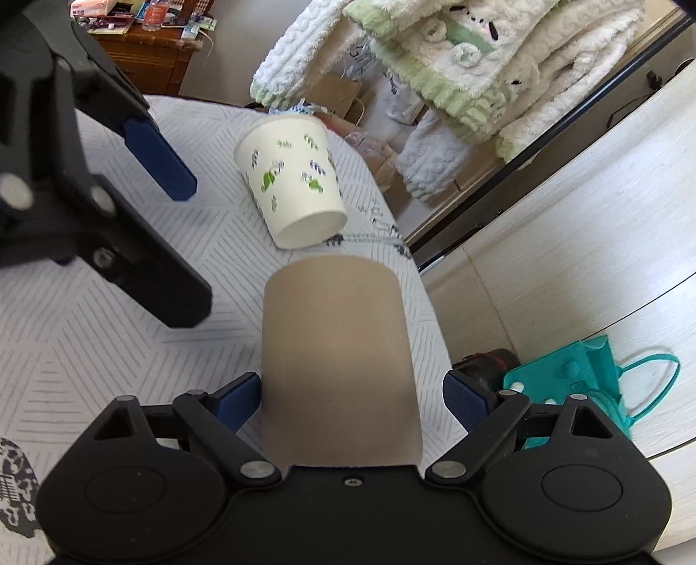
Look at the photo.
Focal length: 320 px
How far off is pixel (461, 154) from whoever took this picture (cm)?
74.8
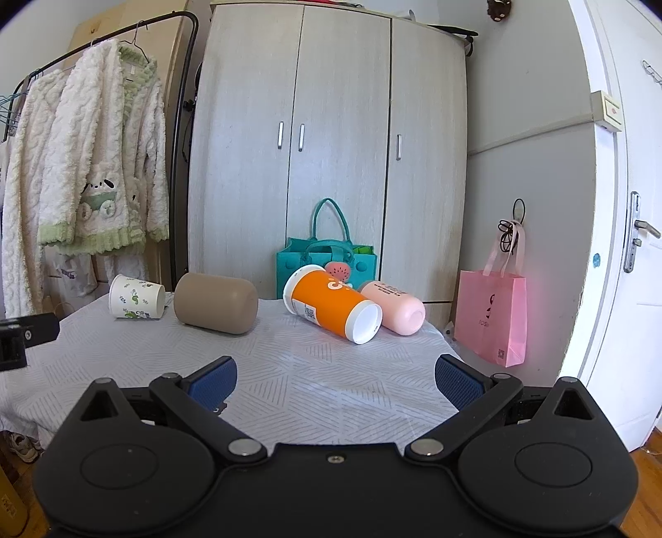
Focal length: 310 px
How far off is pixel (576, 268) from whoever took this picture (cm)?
59.1
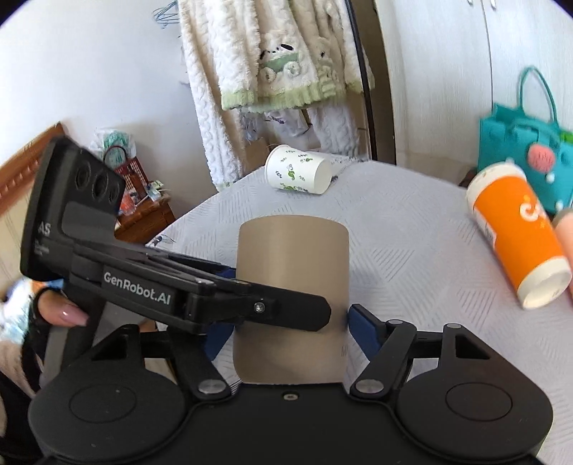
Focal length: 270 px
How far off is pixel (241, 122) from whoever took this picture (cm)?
92.0
